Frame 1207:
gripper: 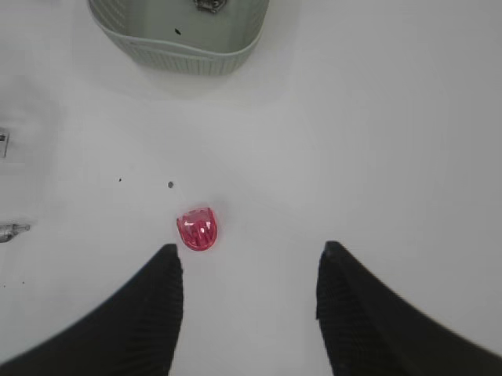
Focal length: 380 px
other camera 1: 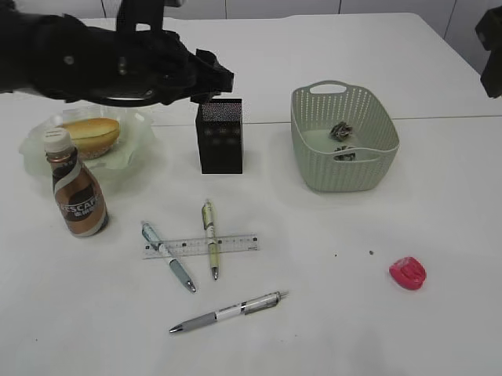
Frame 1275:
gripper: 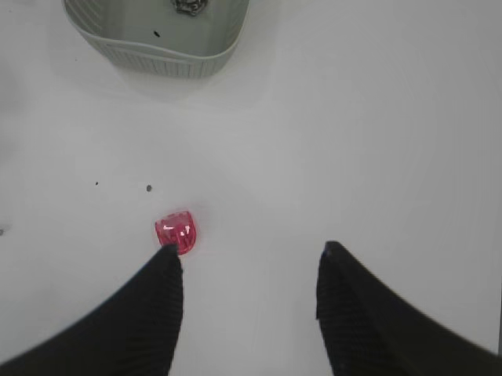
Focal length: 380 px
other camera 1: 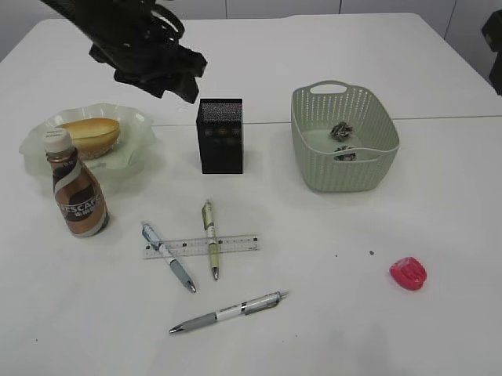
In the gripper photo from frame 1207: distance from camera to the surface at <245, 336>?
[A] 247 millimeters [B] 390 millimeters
B

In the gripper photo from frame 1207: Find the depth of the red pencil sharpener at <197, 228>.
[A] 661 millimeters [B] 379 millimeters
B

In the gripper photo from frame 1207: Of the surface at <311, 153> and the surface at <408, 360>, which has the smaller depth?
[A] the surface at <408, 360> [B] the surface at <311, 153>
A

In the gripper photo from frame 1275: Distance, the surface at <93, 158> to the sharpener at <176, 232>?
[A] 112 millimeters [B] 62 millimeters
A

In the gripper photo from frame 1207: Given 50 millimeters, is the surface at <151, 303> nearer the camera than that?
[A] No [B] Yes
A

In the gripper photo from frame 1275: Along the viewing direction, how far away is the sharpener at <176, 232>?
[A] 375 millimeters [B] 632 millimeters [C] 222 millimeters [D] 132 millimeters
A

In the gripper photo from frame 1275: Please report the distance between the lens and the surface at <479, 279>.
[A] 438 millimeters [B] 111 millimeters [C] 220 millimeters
A

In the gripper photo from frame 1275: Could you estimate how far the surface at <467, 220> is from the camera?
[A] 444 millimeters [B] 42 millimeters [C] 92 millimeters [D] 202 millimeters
A

